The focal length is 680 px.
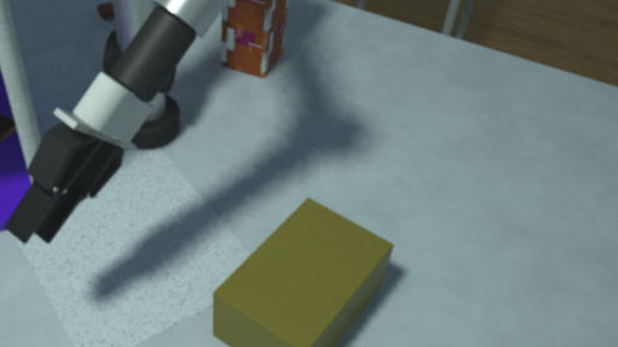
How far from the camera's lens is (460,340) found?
2.280 ft

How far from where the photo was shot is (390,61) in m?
1.040

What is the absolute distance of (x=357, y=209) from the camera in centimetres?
81.1

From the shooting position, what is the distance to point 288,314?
0.605m

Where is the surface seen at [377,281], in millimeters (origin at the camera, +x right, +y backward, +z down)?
(69, -697, 110)

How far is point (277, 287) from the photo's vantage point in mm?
625

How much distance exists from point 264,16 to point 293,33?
166 mm

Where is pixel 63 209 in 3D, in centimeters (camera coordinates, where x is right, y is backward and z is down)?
(-21.3, -56.6, 3.1)

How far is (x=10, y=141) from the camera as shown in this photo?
81.3cm

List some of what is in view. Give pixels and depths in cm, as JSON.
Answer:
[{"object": "box", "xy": [300, 292], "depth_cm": 62.4}]

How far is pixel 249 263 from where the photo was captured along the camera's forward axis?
0.642 m

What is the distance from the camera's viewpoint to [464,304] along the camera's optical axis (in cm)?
72.7
